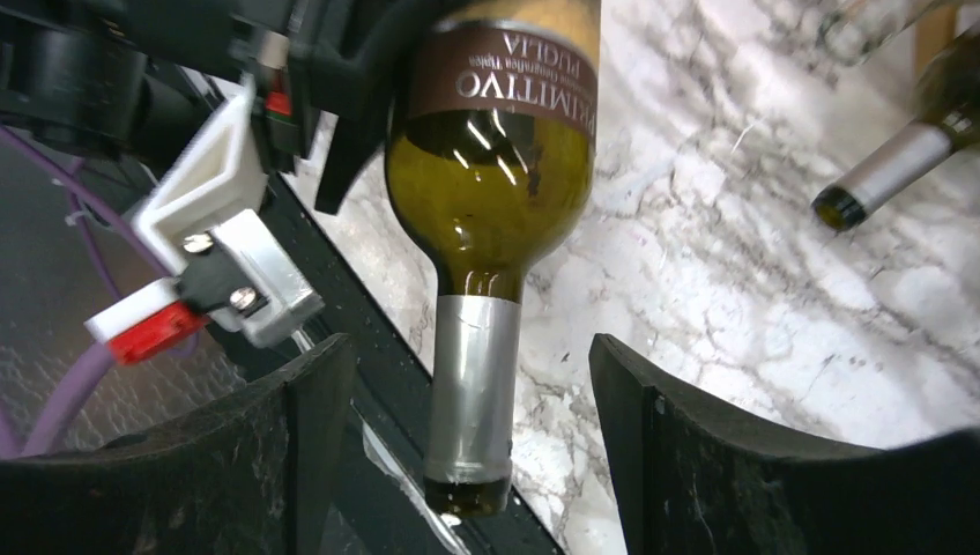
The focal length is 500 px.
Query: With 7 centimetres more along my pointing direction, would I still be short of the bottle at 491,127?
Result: no
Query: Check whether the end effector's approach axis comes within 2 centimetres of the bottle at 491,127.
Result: no
